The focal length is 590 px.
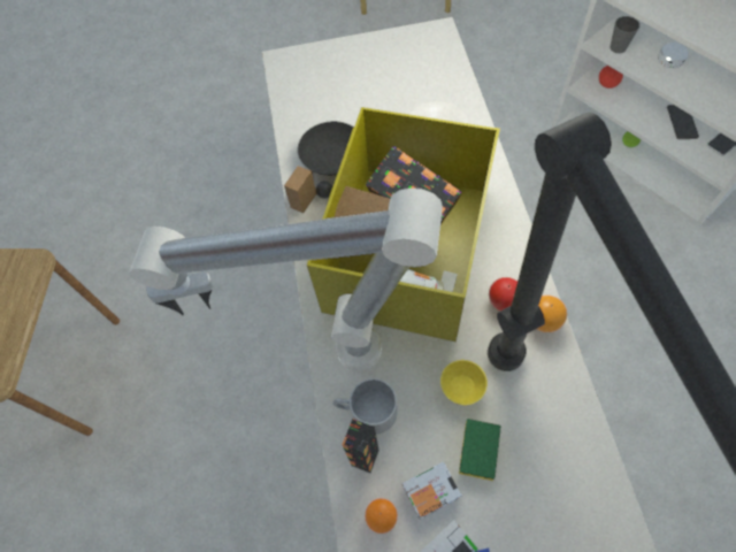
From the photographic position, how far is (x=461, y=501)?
1.111 meters

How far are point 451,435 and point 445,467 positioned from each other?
2.89 inches

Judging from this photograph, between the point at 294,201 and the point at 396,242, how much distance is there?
0.683 meters

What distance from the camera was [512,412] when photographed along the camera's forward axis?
46.54 inches

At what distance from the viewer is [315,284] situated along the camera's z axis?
1.180 metres

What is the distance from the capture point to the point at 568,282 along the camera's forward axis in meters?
2.034

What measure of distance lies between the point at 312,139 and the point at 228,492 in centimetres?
106.8

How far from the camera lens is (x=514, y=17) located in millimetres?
2648

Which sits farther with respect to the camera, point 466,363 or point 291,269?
point 291,269

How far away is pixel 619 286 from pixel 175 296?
1524mm

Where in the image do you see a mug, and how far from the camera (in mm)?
(372, 404), 1202 mm

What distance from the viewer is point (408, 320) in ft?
3.996

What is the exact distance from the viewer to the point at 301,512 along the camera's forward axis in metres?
1.741

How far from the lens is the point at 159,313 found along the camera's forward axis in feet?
6.787

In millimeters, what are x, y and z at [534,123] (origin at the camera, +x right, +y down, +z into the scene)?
(661, -606, 2363)

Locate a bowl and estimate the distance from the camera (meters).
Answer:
(464,382), 1.212 meters

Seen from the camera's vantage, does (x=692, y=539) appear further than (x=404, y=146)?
Yes

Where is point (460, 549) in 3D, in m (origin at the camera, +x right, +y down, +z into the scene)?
(0.166, 0.489, 1.064)

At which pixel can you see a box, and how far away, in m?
(361, 445), 0.974 m

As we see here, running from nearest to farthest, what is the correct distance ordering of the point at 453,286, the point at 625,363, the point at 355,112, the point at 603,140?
1. the point at 603,140
2. the point at 453,286
3. the point at 355,112
4. the point at 625,363
